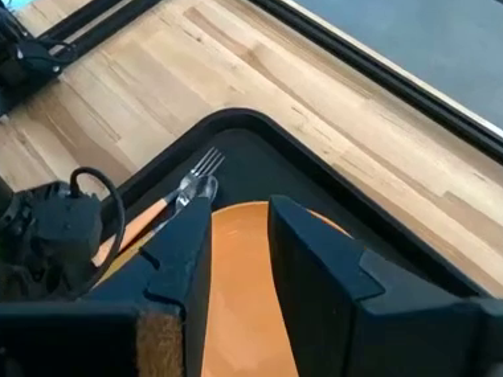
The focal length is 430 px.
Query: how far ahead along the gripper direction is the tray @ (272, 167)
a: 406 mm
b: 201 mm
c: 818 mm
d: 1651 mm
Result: a
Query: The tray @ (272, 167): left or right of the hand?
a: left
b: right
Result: b
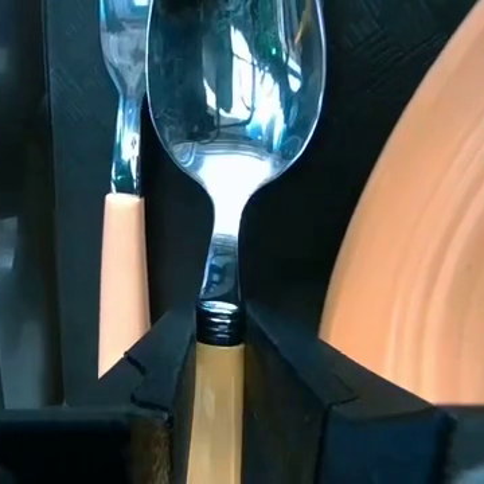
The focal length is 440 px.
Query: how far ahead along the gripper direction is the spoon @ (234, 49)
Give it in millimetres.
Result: 5 mm
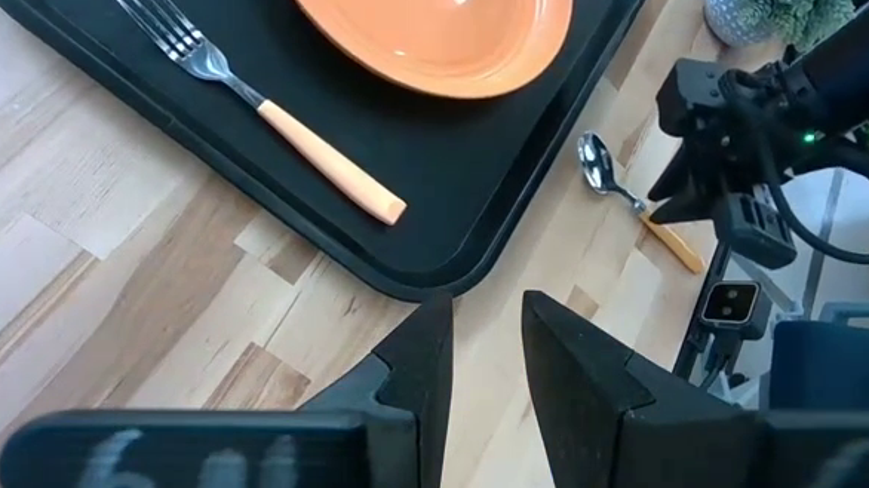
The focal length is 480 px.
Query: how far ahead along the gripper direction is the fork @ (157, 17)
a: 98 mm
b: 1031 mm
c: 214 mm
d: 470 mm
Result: c
